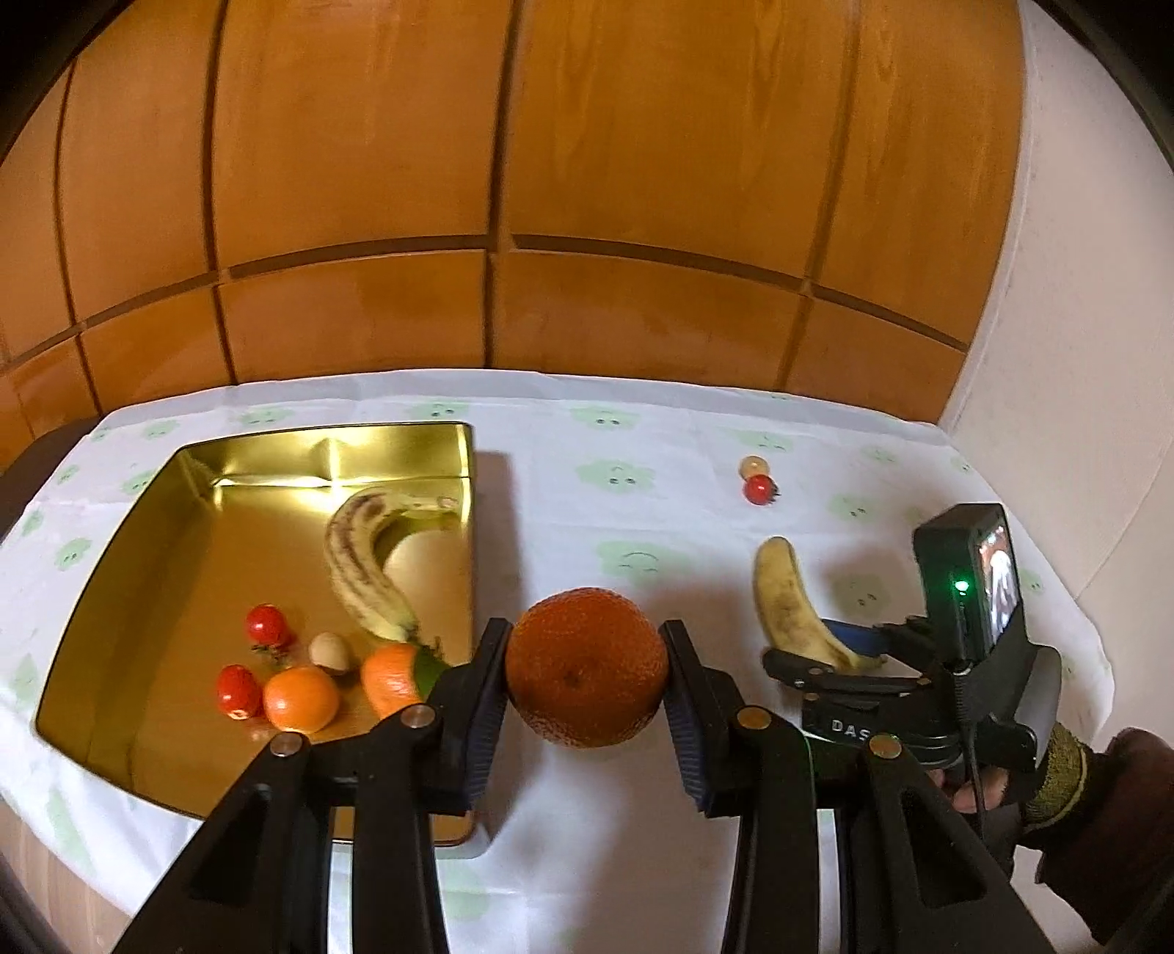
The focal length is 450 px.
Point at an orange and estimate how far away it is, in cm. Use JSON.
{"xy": [585, 657], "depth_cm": 9.2}
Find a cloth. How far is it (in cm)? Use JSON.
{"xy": [613, 485], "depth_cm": 37.6}
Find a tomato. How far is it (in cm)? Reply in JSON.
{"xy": [238, 693], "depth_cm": 16.9}
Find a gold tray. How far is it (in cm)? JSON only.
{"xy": [226, 534], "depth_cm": 27.4}
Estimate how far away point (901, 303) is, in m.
0.486
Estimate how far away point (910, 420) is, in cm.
62.2
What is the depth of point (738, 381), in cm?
56.5
